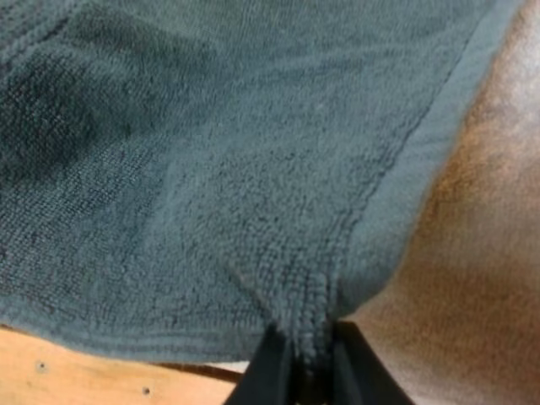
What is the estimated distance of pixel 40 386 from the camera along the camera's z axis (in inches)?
12.16

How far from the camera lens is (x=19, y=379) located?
312mm

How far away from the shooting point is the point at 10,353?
12.31 inches

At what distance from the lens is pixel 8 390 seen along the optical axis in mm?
313

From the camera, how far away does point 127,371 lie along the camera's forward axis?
0.30m
